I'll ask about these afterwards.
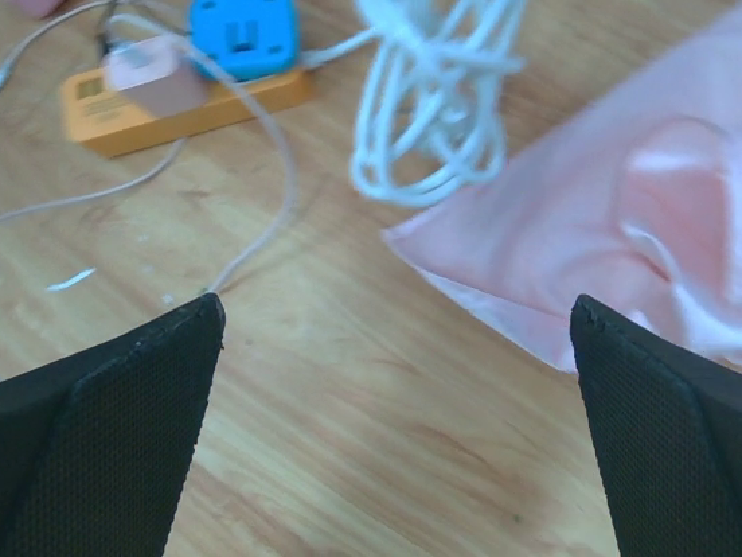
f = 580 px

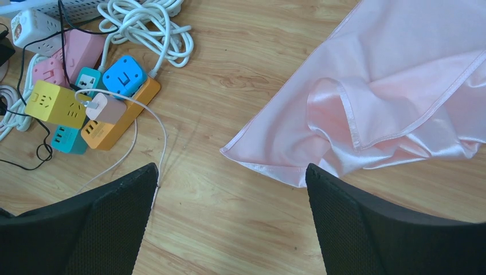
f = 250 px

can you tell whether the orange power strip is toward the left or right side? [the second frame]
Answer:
left
